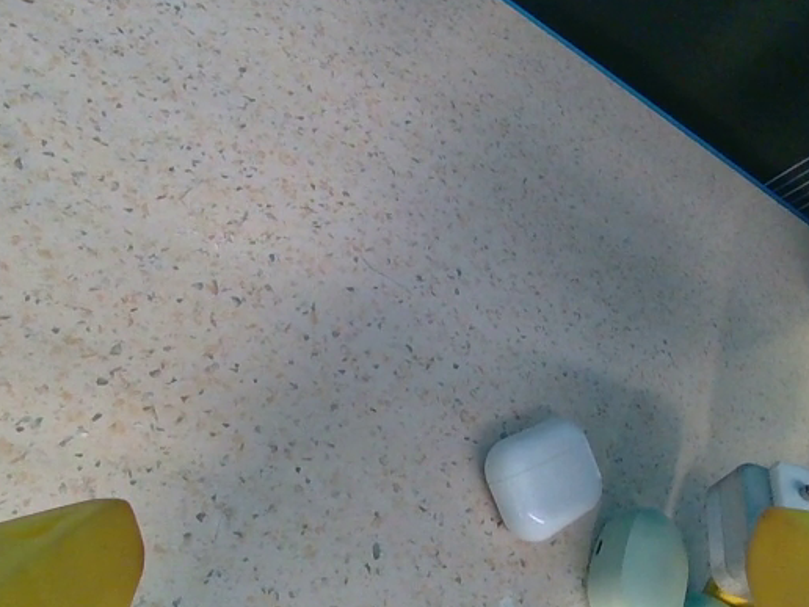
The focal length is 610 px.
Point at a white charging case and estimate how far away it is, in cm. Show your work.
Location: (544, 479)
Edges: (524, 430), (564, 525)
Size in the image = √((564 - 524)² + (525 - 430)²) = 103 px
Actual size ≈ 4.3 cm
Depth = focal length · actual size / size in the image = 610 · 4.3 / 103 = 25.5 cm
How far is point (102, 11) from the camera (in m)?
0.247
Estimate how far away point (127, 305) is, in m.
0.205
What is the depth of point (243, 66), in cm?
28.0
